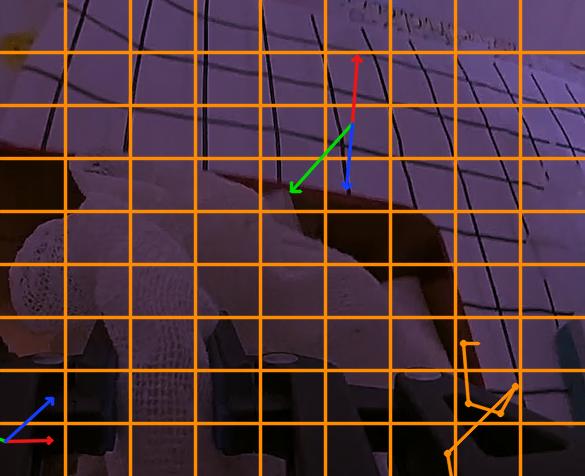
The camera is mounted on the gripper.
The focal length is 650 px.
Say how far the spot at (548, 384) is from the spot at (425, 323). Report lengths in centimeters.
approx. 11.5 cm
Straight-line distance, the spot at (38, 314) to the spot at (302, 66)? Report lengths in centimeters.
approx. 29.3 cm
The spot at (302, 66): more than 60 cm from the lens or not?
nope
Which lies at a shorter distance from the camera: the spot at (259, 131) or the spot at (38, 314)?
the spot at (38, 314)
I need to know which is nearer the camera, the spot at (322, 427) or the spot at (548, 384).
the spot at (322, 427)
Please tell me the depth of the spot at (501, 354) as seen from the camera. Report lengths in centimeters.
approx. 30.9 cm
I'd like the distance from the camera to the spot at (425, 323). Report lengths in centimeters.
approx. 23.6 cm
